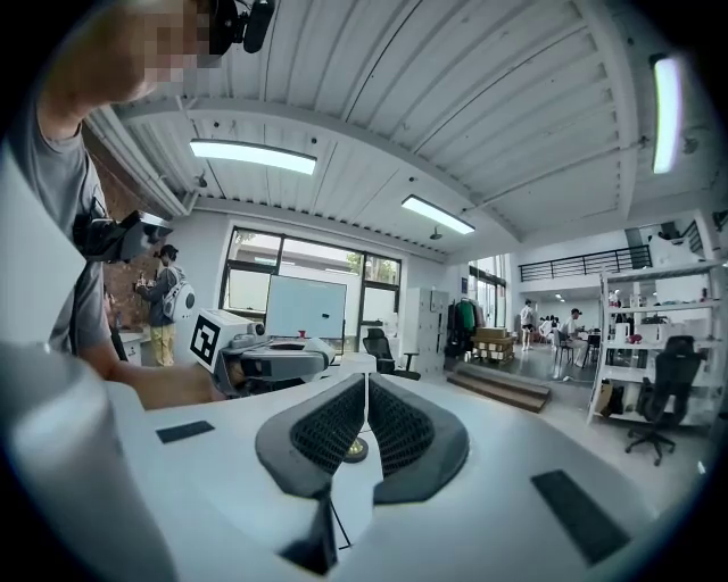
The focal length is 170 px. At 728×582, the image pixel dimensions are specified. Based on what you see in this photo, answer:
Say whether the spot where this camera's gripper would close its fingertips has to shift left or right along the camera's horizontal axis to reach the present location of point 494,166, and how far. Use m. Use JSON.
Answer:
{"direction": "right", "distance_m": 1.402}

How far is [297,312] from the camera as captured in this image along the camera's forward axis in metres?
2.449

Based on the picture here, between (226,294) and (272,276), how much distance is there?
3.781ft

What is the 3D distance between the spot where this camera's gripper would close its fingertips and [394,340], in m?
3.181

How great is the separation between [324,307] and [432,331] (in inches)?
87.35

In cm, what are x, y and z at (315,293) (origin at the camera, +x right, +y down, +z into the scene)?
(-75.8, 6.1, 259.4)

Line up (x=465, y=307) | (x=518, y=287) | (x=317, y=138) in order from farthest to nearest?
(x=518, y=287), (x=465, y=307), (x=317, y=138)

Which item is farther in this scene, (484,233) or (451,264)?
(451,264)

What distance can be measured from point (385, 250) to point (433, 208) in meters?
1.917

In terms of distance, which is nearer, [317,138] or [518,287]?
[317,138]

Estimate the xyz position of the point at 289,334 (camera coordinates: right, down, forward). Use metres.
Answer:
(-1.109, 0.662, 2.373)

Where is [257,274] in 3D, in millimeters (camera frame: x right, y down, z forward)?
(-1934, -279, 2808)

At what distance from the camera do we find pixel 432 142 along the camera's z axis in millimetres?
1275

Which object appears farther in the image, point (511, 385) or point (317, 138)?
point (511, 385)

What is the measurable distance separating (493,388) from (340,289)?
3151 mm

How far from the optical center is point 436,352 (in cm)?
336.1

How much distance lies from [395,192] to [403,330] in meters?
2.618

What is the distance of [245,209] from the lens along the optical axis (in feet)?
7.834

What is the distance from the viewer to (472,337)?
3670mm

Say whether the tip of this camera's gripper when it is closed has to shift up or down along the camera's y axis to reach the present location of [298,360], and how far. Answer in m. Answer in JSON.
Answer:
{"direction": "down", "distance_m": 0.028}

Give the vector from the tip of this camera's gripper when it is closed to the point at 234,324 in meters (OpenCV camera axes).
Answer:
(-0.165, -0.007, 0.088)

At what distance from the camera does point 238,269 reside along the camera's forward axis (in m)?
2.661

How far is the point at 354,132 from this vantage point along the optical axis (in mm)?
1173

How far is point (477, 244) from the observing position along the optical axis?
10.999ft

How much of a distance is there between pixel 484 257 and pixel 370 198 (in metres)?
2.804

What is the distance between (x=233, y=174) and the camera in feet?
5.647

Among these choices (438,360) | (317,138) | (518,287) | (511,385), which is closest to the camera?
(317,138)
